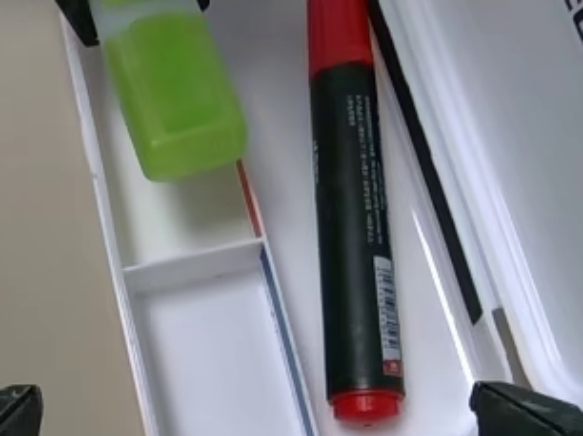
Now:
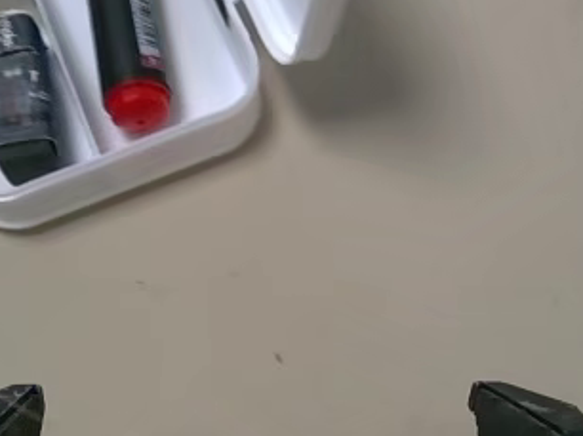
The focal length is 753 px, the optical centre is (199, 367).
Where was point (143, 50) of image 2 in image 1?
[386, 354]
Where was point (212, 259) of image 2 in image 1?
out of view
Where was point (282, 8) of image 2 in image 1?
[557, 355]
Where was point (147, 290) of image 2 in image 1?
out of view
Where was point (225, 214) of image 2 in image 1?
out of view
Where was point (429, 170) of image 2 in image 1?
out of view
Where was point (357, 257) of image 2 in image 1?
out of view
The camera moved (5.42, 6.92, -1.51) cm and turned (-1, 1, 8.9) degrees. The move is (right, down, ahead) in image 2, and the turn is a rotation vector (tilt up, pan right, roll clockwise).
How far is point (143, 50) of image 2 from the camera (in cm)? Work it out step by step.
Match in image 1: (386, 354)
Lens distortion: small
Corrected for the turn = (386, 354) rotated by (1, -1, -8.9) degrees = (367, 313)
Shift in y = 313 - 50 = 263 px
Pixels from centre = 313 - 367 = -54 px
Depth = (focal length * move down - pixels from centre * move ahead) / shift = (753 * 6.92 - (-54) * (-1.51)) / 263 = (5210.76 - 81.54) / 263 = 5129.22 / 263 = 19.5 cm
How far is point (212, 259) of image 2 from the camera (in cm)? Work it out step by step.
Match in image 1: out of view, so can't triangulate
Depth: about 19.4 cm
